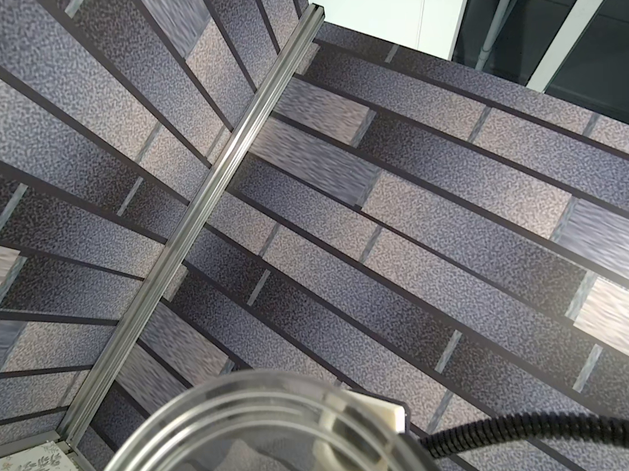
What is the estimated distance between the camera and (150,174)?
0.621 meters

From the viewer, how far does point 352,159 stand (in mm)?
744

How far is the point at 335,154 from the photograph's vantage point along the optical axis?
752 millimetres

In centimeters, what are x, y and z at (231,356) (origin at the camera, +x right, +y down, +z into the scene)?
(-15.7, 21.1, 70.5)

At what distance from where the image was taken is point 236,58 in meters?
0.691

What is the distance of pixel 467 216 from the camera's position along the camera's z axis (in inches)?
27.11

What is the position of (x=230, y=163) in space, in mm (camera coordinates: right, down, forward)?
(-174, -138, 773)

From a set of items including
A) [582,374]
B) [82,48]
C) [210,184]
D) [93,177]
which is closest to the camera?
[82,48]

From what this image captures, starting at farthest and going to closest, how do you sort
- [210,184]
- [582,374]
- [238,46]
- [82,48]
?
[210,184]
[238,46]
[582,374]
[82,48]

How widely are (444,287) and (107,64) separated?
0.593 meters

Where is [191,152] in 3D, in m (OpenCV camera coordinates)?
(-0.231, -0.145, 0.691)

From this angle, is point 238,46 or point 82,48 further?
point 238,46

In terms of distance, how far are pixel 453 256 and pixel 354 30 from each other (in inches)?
18.46

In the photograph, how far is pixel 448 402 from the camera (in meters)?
0.636

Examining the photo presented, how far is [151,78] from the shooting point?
21.09 inches

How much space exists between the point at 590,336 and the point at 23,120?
2.657ft

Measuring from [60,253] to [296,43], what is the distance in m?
0.594

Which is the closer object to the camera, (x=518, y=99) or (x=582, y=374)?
(x=582, y=374)

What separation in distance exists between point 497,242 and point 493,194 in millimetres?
77

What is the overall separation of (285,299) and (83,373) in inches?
16.35

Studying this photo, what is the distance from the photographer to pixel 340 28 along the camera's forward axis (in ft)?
2.660

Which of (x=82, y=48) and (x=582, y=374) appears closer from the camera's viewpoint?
(x=82, y=48)

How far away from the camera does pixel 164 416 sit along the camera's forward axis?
7.6 centimetres
